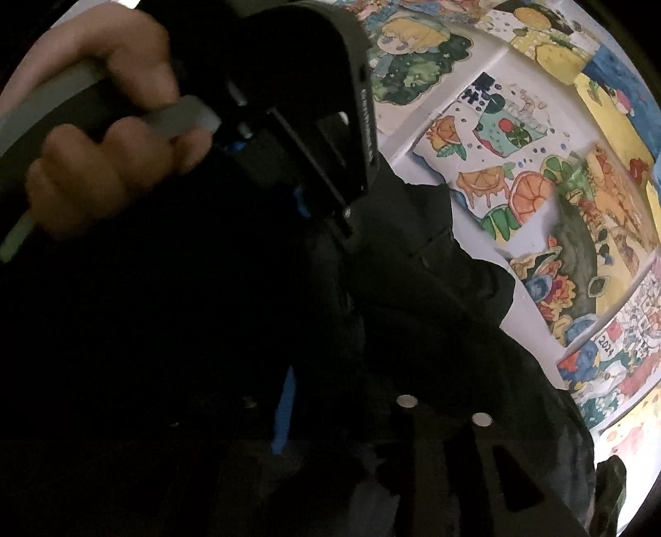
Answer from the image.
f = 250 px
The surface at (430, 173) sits 43.0 cm from the camera.
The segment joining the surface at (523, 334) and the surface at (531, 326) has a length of 2.2 cm.
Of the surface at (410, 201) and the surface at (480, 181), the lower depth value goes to the surface at (410, 201).
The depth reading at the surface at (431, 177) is 43.0 cm.
